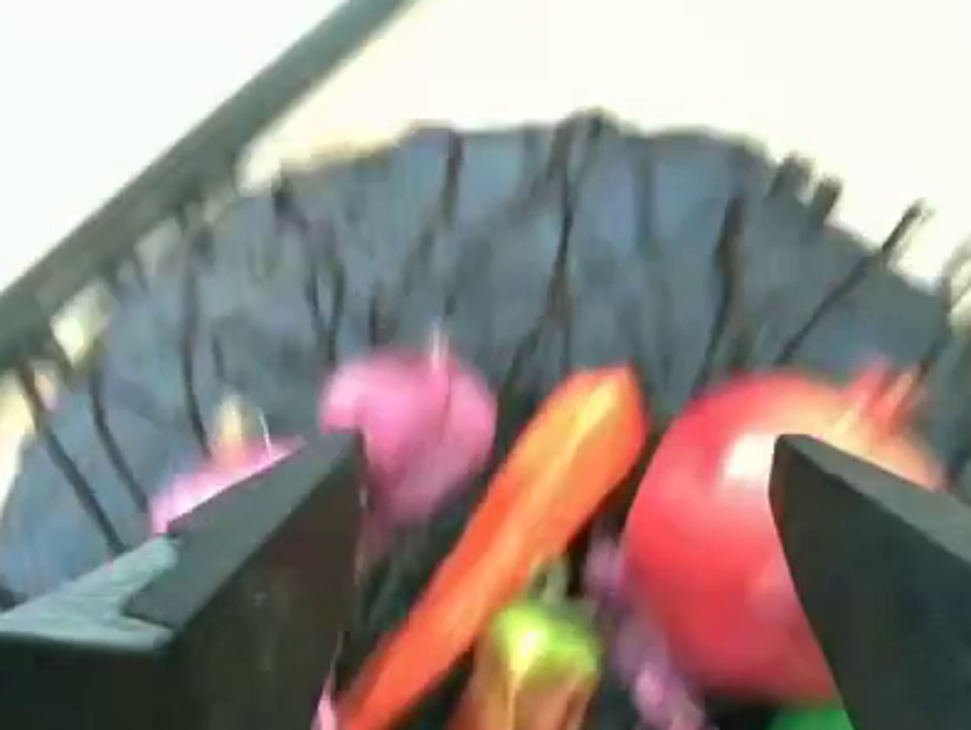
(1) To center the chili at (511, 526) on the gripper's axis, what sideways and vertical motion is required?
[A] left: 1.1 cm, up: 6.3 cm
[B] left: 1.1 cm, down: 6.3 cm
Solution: B
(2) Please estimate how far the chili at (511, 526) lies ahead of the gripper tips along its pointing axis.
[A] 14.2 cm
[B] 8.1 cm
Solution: B
